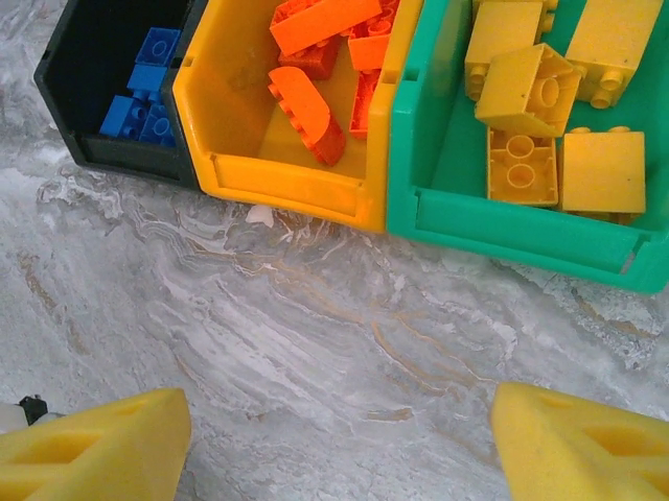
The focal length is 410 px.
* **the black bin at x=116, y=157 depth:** 279mm
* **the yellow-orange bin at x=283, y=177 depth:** 223mm
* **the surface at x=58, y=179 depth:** 349mm
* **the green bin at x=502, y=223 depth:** 181mm
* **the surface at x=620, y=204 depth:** 175mm
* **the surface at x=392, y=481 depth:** 208mm
